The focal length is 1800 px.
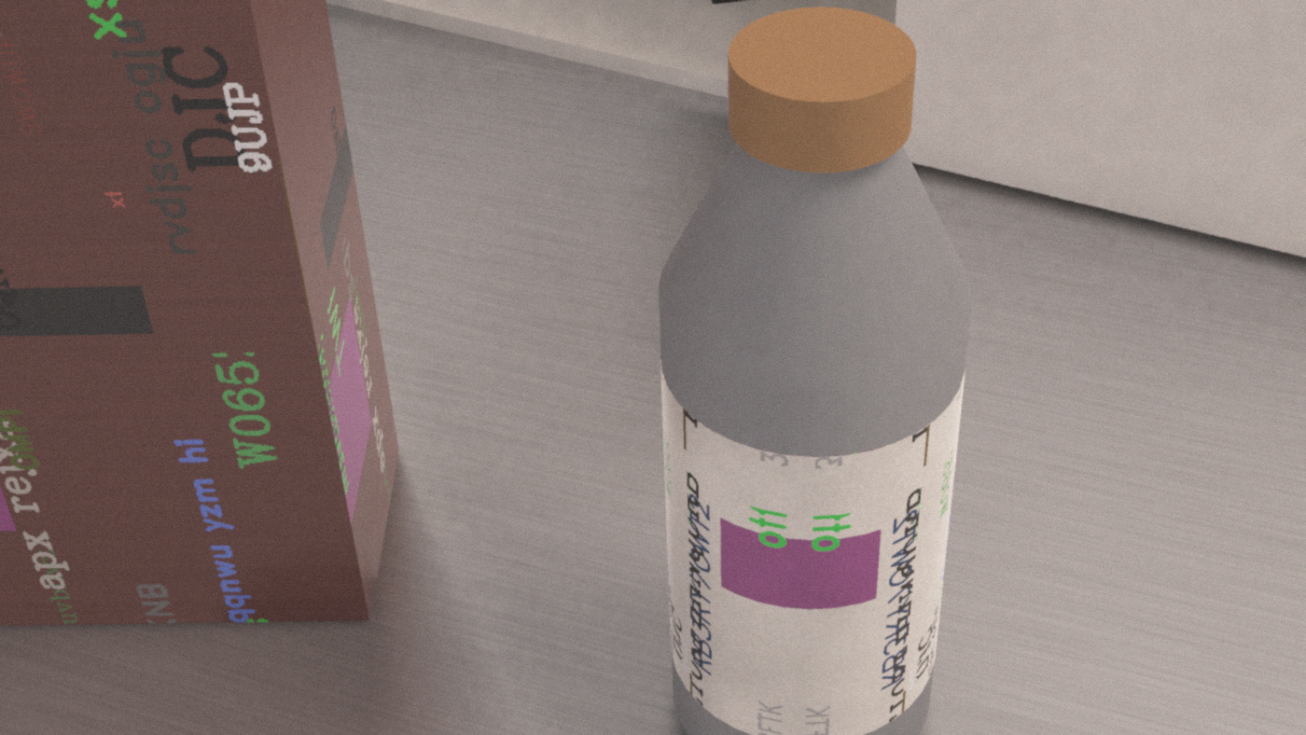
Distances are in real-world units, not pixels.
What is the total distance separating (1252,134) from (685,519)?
0.229m

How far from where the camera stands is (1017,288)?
1.612 feet

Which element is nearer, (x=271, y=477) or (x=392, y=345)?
(x=271, y=477)

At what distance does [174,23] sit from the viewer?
1.011 ft

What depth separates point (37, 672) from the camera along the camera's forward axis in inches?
15.59

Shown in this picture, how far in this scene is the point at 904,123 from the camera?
0.287 meters

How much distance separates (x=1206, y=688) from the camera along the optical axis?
383mm

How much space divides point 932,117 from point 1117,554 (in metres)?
0.161

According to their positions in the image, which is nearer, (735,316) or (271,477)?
(735,316)

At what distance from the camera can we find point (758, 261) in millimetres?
295

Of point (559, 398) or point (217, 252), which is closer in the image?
point (217, 252)

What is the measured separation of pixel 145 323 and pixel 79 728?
95 millimetres

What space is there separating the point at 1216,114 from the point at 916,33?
85mm

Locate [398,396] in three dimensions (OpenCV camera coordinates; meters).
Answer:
(-0.065, 0.008, 0.464)

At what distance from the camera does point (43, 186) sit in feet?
1.081

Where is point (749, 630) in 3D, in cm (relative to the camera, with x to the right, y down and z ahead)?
(1.8, 4.9, 33.9)

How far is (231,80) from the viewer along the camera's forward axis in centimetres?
31.5
